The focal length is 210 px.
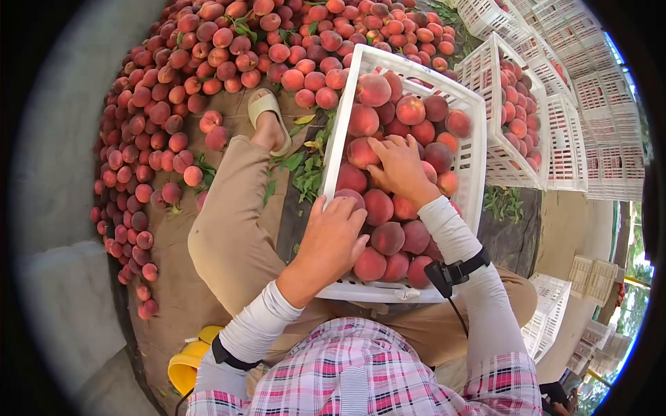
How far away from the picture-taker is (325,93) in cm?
57.8

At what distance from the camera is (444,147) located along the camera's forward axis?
16.65 inches

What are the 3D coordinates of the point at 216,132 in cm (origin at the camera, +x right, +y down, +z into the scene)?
(-35.7, -23.4, 55.3)

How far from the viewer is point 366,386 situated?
0.586 feet

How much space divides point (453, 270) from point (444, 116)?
0.360m

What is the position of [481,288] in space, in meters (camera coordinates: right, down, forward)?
(0.216, 0.115, 0.237)

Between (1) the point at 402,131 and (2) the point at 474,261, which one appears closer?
(2) the point at 474,261

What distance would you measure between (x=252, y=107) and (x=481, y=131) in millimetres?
630

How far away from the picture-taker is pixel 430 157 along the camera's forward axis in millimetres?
442

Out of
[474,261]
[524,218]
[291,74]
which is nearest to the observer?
[474,261]

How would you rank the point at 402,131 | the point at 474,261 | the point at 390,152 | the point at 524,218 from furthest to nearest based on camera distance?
the point at 524,218, the point at 402,131, the point at 390,152, the point at 474,261

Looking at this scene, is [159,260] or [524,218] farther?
[524,218]

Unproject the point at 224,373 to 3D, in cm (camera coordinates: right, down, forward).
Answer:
(-15.3, 23.0, 20.2)

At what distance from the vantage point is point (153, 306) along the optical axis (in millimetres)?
577

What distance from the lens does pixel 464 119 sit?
398mm

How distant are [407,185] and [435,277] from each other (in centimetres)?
16.5

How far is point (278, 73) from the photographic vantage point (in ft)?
1.867

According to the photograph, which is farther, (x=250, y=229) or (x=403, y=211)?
(x=403, y=211)

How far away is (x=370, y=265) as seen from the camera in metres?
0.392

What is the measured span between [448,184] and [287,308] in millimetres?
434

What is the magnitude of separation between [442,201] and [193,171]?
655 millimetres

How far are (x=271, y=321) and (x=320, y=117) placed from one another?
573mm

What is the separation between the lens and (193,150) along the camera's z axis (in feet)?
1.936
